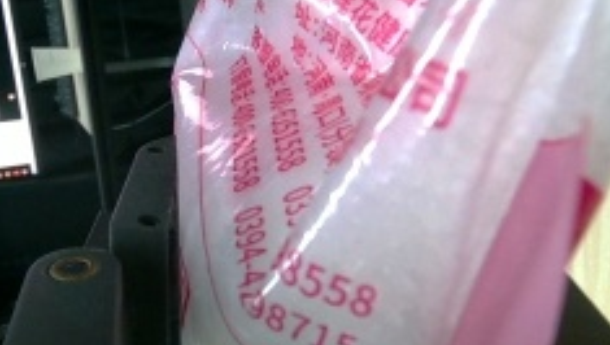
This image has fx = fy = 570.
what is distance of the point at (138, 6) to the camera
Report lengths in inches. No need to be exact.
84 inches
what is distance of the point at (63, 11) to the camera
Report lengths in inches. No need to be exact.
62 inches
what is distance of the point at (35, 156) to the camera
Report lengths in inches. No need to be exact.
80 inches
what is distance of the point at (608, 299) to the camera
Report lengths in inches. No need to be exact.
10 inches
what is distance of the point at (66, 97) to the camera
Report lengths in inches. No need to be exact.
72 inches
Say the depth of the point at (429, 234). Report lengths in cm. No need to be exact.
6 centimeters
